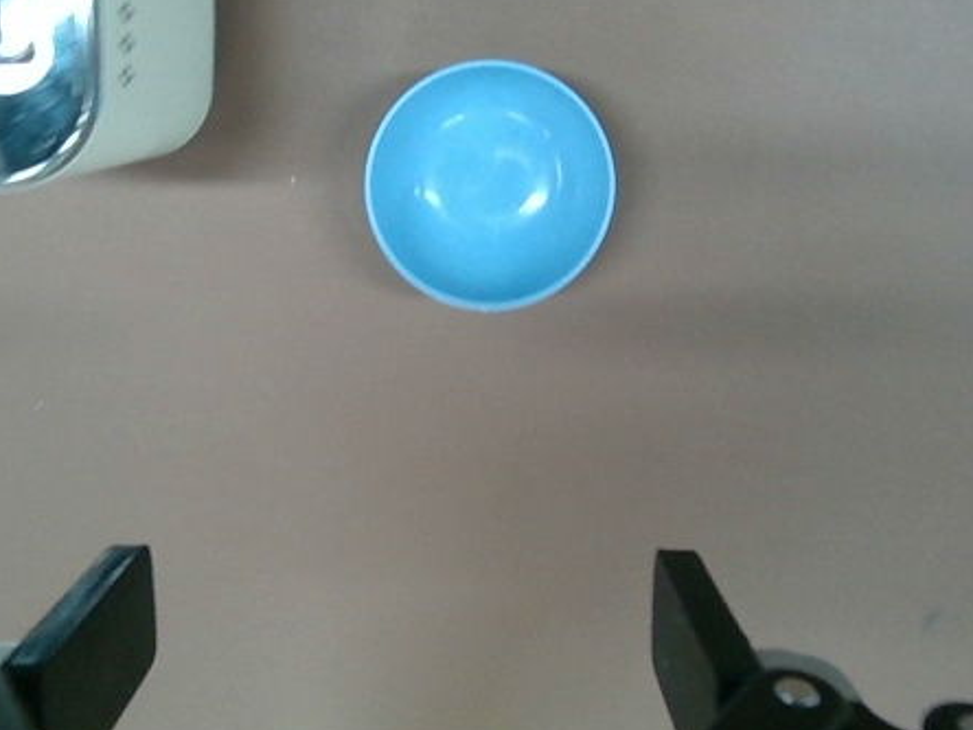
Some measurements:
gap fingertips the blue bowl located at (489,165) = 0.36 m
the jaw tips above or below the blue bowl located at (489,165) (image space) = below
